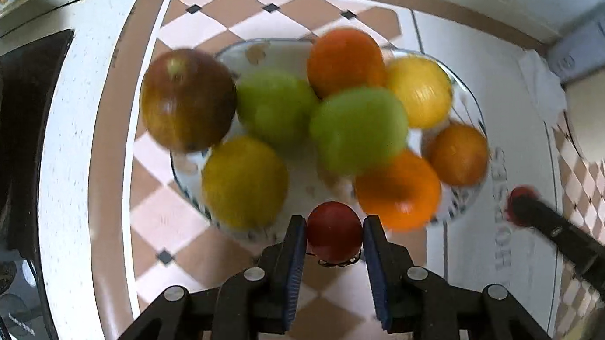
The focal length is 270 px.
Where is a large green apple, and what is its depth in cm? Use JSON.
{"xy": [358, 129], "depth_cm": 14.1}
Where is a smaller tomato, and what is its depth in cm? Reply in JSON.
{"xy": [334, 227], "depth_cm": 11.8}
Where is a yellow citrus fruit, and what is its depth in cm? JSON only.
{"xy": [244, 176], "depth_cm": 14.3}
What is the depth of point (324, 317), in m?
0.19
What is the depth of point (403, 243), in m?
0.22
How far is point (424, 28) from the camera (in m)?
0.28
